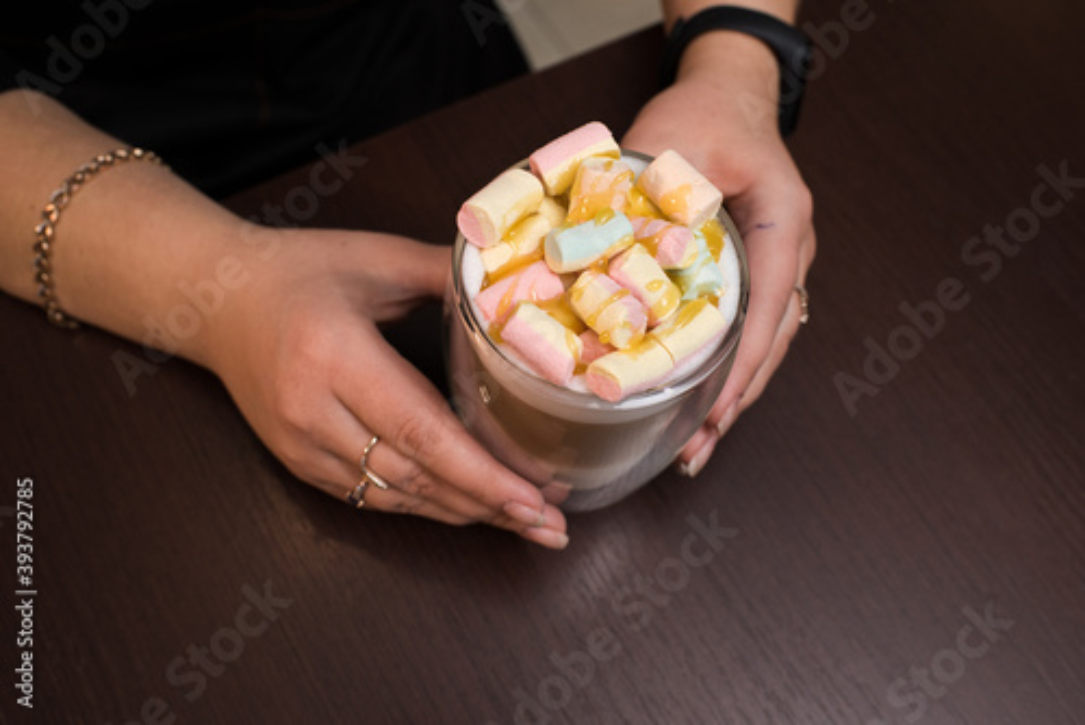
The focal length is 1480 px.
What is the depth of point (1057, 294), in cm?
60.5
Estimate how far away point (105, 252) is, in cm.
57.7
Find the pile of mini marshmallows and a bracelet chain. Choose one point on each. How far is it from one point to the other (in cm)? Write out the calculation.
Pile of mini marshmallows: pixel (600, 263), depth ≈ 45.8 cm
Bracelet chain: pixel (55, 215), depth ≈ 58.1 cm
Offset across the image ≈ 21.1 cm
Depth offset = 58.1 − 45.8 = 12.3 cm
Straight-line distance = √(offset across the image² + depth offset²) = √(21.1² + 12.3²) = 24.4 cm
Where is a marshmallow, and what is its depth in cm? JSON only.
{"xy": [571, 155], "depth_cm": 47.2}
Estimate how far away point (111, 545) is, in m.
0.543
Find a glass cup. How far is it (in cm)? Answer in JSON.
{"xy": [567, 413], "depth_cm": 46.9}
